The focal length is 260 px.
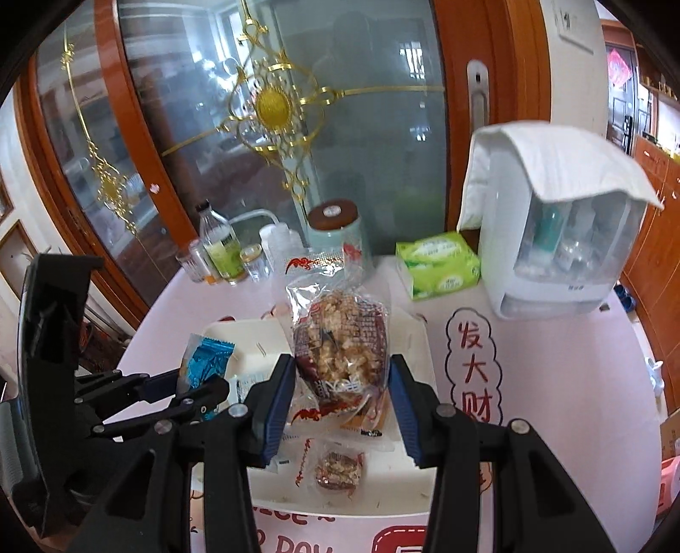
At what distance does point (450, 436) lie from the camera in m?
0.063

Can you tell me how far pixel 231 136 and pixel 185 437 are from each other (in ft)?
1.712

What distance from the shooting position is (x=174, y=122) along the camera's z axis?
382 millimetres

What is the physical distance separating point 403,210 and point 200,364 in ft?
1.517

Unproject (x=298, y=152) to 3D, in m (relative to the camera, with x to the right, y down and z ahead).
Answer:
(-0.079, -0.260, 0.430)

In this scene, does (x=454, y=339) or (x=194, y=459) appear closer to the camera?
(x=194, y=459)

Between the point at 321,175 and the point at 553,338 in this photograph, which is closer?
the point at 553,338

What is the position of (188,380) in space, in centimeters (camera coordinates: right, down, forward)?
(-11.1, 6.4, 15.8)

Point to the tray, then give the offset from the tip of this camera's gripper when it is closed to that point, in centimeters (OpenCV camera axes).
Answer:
[382, 489], offset (4.8, 19.8, 11.3)

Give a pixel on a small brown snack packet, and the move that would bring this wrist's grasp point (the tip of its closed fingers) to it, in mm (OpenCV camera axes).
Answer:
(338,468), offset (-4, 164, 118)

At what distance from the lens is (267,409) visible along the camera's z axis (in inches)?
3.09

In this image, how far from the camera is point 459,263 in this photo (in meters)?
0.398

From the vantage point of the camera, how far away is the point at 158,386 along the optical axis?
0.147 metres

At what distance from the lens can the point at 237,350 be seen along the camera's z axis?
40.5 centimetres

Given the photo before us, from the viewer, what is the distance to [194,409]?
0.123m

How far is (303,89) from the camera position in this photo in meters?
0.337

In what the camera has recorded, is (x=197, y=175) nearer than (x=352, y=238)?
No

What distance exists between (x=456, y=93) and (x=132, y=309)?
1.508m

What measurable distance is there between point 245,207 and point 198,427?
0.551 metres
